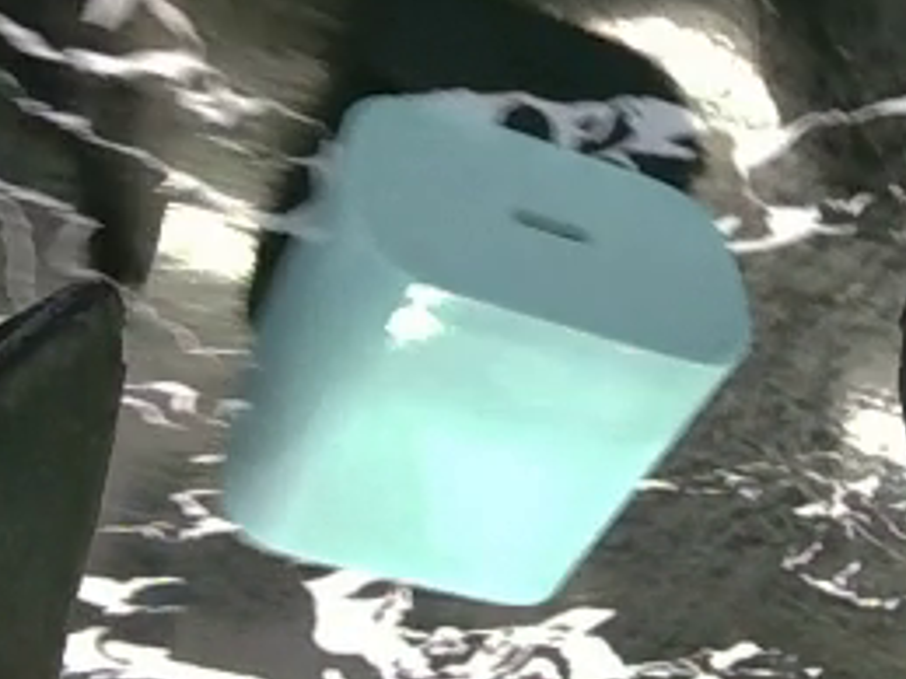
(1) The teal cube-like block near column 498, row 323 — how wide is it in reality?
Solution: 45 millimeters
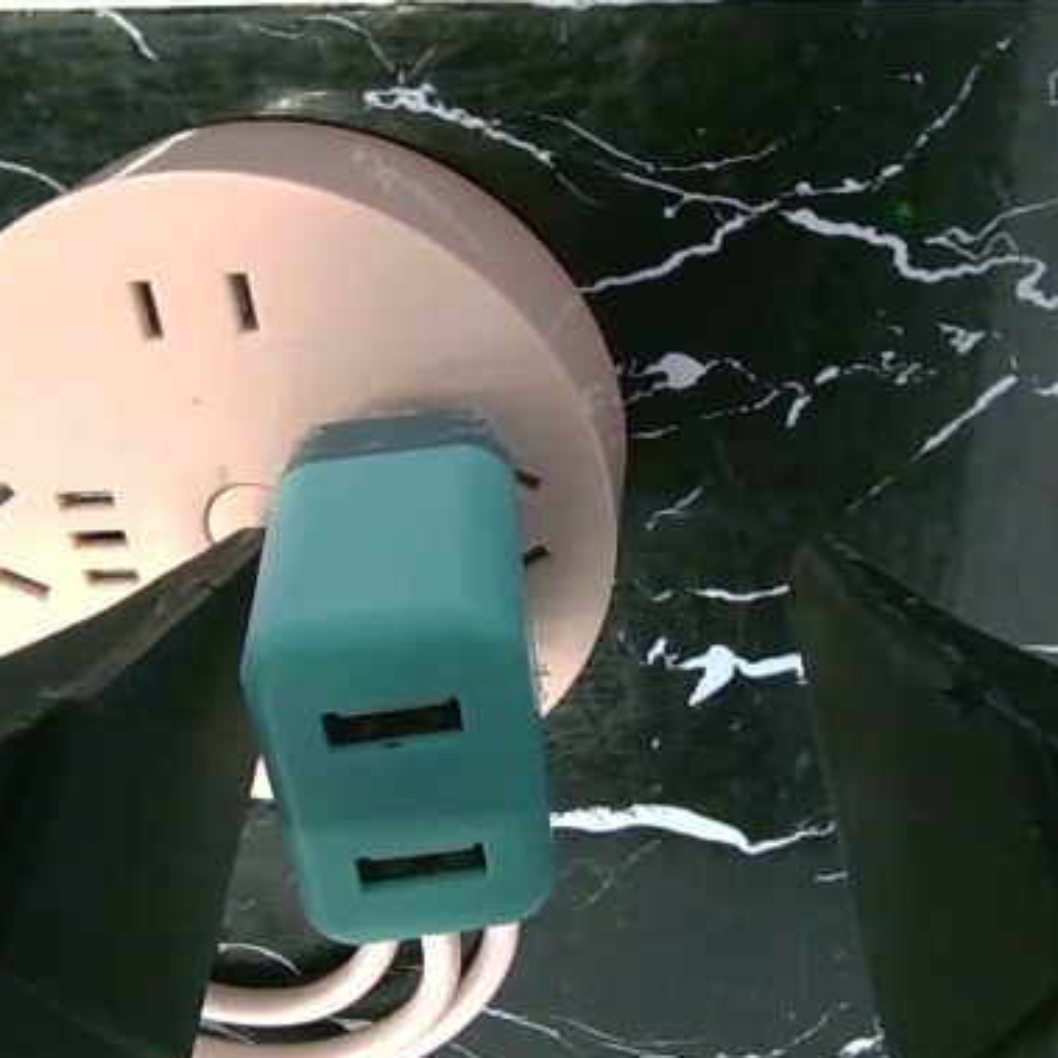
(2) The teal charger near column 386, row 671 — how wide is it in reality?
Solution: 28 millimeters
